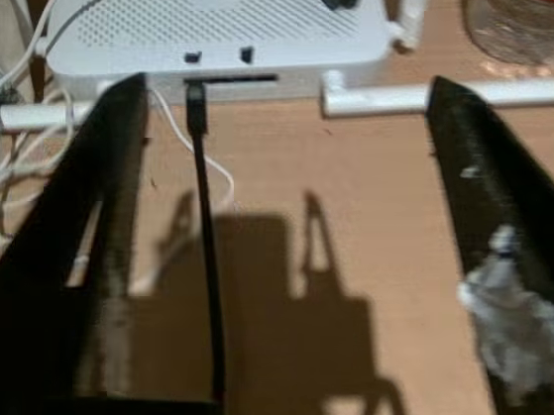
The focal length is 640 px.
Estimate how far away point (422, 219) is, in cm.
33.7
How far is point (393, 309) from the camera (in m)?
0.313
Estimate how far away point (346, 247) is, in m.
0.331
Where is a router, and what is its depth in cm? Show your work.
Pixel: (196, 8)
Endpoints: (51, 21), (383, 6)
Size in pixels = sqrt((383 - 51)**2 + (21 - 6)**2) = 332 px
True size ~ 19.6 cm
Depth = focal length * true size / size in pixels = 640 * 19.6 / 332 = 37.8 cm
